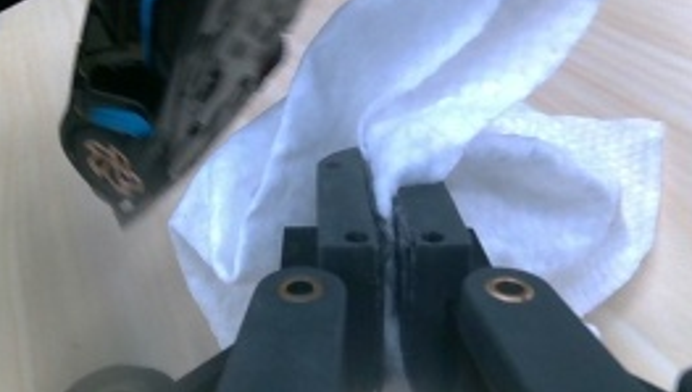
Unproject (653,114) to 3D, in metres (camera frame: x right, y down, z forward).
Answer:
(0.095, -0.025, 0.179)

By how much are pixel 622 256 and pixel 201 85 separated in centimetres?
10.3

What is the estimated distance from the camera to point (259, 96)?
24.5cm

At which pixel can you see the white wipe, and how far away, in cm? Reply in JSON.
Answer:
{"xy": [464, 69], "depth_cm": 10.9}

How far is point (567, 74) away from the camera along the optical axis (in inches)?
7.93

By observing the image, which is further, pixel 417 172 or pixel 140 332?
pixel 140 332

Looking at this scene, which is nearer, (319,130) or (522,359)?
(522,359)

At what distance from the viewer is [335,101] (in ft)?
0.357

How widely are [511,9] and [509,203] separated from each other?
39mm

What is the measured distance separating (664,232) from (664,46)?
8.2 centimetres

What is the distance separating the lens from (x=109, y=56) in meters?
0.109

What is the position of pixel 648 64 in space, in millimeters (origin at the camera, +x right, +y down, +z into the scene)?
(102, -45, 194)

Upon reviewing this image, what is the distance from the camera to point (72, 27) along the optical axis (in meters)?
0.360

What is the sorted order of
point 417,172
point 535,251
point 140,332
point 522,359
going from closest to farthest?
point 522,359, point 417,172, point 535,251, point 140,332

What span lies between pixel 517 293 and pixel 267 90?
0.632ft

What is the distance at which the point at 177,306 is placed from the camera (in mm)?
181

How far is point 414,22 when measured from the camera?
0.350 feet

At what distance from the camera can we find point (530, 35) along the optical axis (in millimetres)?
110
